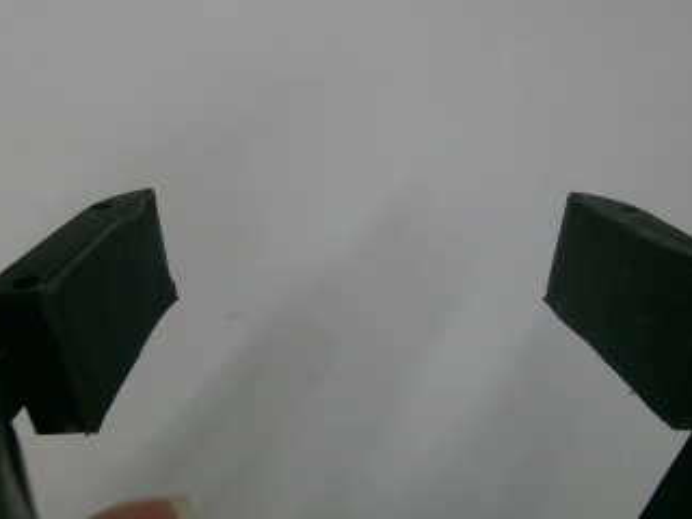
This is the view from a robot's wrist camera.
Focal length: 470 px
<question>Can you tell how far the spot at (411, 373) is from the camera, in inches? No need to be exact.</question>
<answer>6 in</answer>
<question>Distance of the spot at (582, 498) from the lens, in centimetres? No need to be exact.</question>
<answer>14 cm</answer>
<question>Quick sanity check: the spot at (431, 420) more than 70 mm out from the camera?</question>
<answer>Yes</answer>
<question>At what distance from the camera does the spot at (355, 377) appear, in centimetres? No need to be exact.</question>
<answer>15 cm</answer>
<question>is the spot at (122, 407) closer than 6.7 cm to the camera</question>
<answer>No</answer>
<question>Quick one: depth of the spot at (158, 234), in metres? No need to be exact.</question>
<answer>0.10 m</answer>
